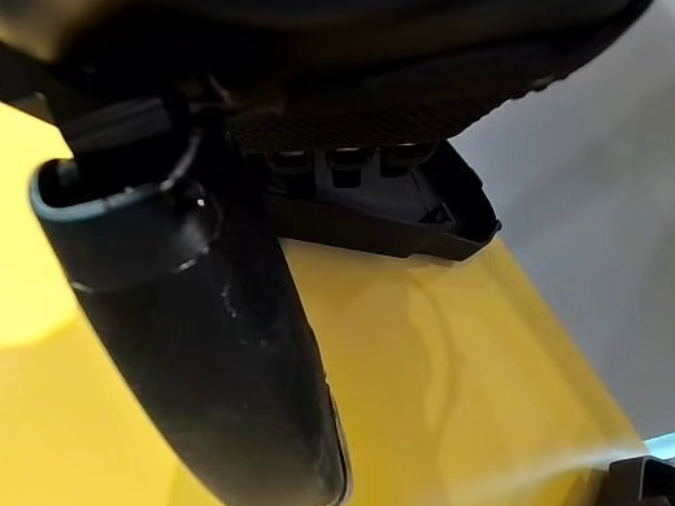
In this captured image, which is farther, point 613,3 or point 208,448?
point 208,448

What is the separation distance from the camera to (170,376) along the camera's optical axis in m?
0.064

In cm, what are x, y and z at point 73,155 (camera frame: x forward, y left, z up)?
(5.6, 3.8, 1.4)

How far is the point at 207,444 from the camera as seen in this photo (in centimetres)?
7.3

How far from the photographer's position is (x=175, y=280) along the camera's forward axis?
2.23 inches

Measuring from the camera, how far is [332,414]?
8.3cm

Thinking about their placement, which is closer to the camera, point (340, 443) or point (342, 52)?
point (342, 52)

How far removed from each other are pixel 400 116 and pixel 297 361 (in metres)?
0.050

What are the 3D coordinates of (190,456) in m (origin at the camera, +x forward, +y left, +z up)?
(0.075, 0.030, -0.041)

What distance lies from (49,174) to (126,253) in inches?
0.69

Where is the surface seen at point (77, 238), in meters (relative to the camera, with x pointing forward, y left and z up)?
(0.054, 0.037, 0.002)

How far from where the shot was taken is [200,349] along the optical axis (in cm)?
6.2

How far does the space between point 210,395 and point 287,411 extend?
1.5 centimetres

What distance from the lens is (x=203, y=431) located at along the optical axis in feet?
0.232

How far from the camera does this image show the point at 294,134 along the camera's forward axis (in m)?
0.079

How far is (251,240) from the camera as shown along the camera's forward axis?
63 mm

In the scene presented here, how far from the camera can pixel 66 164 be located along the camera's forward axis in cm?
5.9

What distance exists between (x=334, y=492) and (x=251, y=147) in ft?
0.266

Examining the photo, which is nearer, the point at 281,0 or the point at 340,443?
the point at 281,0

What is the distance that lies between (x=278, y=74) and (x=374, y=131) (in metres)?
0.029

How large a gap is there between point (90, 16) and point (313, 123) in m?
0.037
